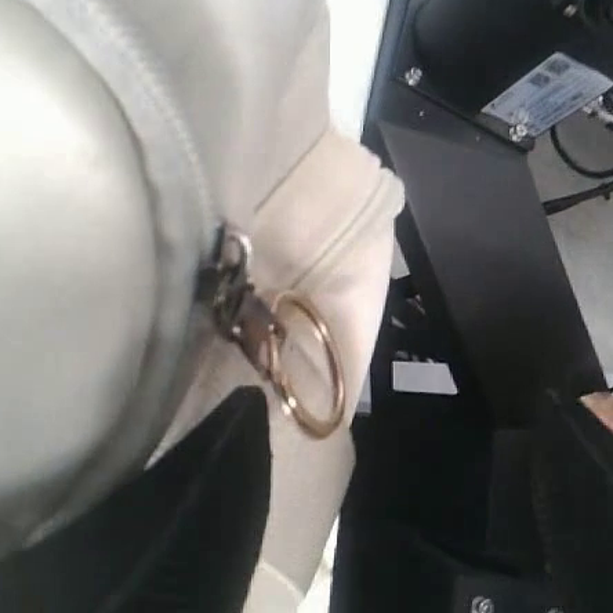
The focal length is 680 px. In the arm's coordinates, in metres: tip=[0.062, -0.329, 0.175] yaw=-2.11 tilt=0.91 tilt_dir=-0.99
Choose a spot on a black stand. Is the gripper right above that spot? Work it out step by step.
Black stand: at (488, 245)
Where the gripper would land: (294, 470)
Gap right in the image ~ 0.154 m
Gap up in the image ~ 0.146 m
Image right, in the arm's axes = (cos(yaw), sin(yaw)) = (cos(-2.11), sin(-2.11)) = (-0.513, -0.858)
Image up, in the arm's axes = (-sin(yaw), cos(yaw)) = (0.858, -0.513)
Move = gap right * image right + gap up * image up = 0.154 * (-0.513, -0.858) + 0.146 * (0.858, -0.513) = (0.046, -0.207) m
Target = tip + move = (0.062, -0.329) + (0.046, -0.207) = (0.108, -0.536) m
Distance to move = sqrt(0.046**2 + (-0.207)**2) = 0.212 m
Lined up (within 0.02 m)? 0.212 >= 0.02, so no
